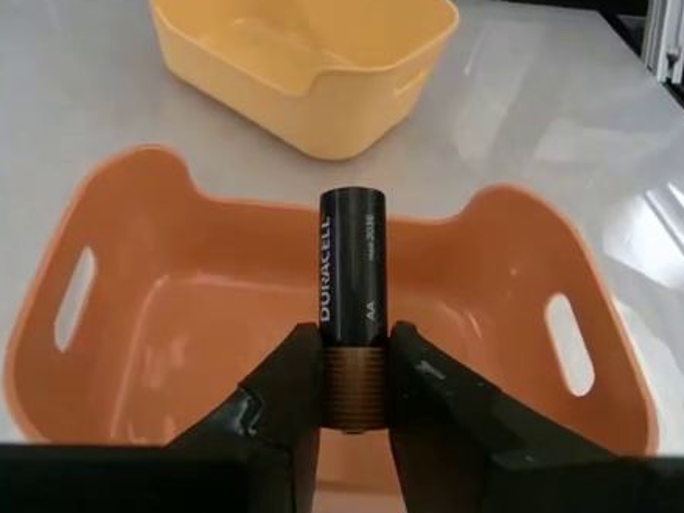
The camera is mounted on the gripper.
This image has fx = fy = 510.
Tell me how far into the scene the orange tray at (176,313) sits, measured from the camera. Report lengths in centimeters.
18.9 cm
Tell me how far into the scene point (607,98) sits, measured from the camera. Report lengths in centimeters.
36.2 cm
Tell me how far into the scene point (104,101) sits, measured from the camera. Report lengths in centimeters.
26.6 cm
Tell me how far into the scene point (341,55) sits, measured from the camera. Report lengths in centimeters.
30.6 cm
